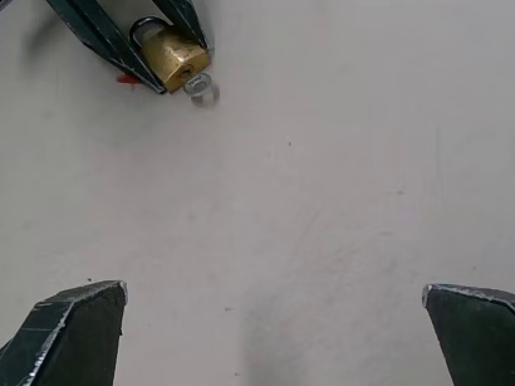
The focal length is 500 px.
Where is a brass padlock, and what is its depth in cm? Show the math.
Location: (176, 58)
Endpoints: (147, 63), (184, 35)
Size in pixels = sqrt((184 - 147)^2 + (63 - 35)^2) = 46 px
True size: about 1.9 cm
Distance = focal length * true size / size in pixels = 500 * 1.9 / 46 = 20.7 cm
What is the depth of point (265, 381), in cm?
16.1
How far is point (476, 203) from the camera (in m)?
0.170
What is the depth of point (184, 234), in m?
0.184
